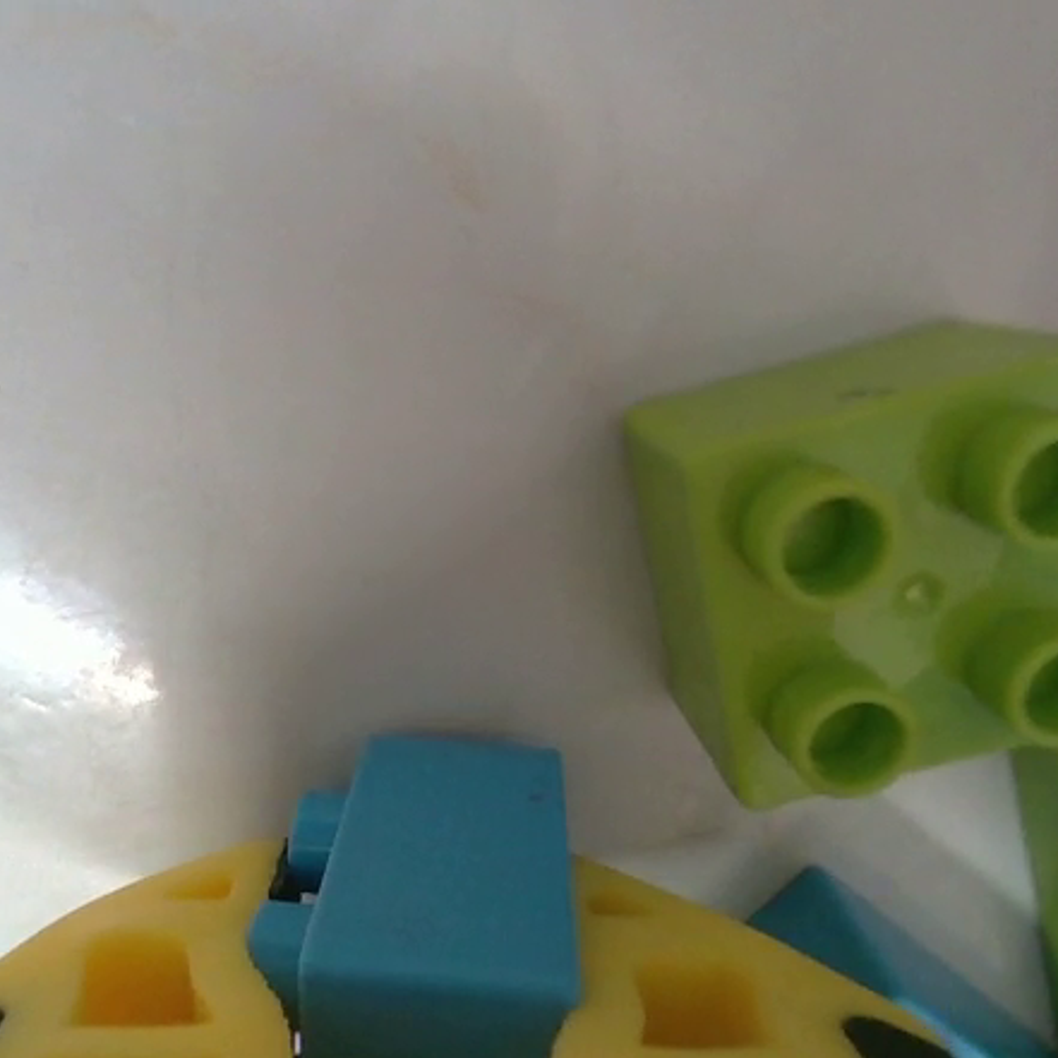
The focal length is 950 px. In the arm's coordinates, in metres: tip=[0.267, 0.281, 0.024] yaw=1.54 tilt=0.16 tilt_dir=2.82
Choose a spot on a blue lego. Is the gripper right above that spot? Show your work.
Blue lego: at (437, 881)
Going straight down, the gripper lands at: (421, 905)
Gap right in the image ≈ 0.001 m
Gap up in the image ≈ 0.016 m
Image right, in the arm's axes = (cos(yaw), sin(yaw)) = (cos(1.54), sin(1.54)) = (0.031, 1.000)
Image up, in the arm's axes = (-sin(yaw), cos(yaw)) = (-1.000, 0.031)
Move = gap right × image right + gap up × image up = 0.001 × (0.031, 1.000) + 0.016 × (-1.000, 0.031) = (-0.016, 0.001) m
New position = tip + move = (0.267, 0.281) + (-0.016, 0.001) = (0.251, 0.282) m
Distance to move = √((-0.016)² + 0.001²) = 0.016 m
Lined up (within 0.02 m)? 0.016 < 0.02, so yes
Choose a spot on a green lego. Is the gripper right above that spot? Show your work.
Green lego: at (869, 569)
Going straight down, the gripper lands at: (421, 905)
Gap right in the image ≈ 0.034 m
Gap up in the image ≈ 0.039 m
Image right, in the arm's axes = (cos(yaw), sin(yaw)) = (cos(1.54), sin(1.54)) = (0.031, 1.000)
Image up, in the arm's axes = (-sin(yaw), cos(yaw)) = (-1.000, 0.031)
Move = gap right × image right + gap up × image up = 0.034 × (0.031, 1.000) + 0.039 × (-1.000, 0.031) = (-0.038, 0.035) m
New position = tip + move = (0.267, 0.281) + (-0.038, 0.035) = (0.229, 0.316) m
Distance to move = √((-0.038)² + 0.035²) = 0.052 m
Lined up (within 0.02 m)? 0.052 ≥ 0.02, so no
